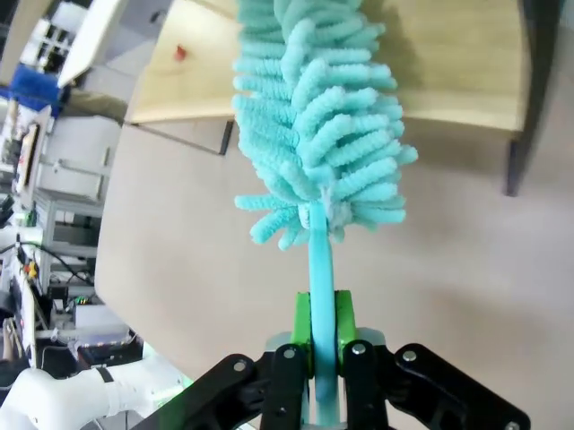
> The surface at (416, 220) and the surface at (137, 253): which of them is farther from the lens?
The surface at (137, 253)
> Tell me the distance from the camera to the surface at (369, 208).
5.8 inches
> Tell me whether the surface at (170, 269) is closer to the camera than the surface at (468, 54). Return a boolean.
False
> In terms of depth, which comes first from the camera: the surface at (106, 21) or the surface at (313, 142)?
The surface at (313, 142)
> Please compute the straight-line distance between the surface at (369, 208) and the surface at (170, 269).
17.6 inches
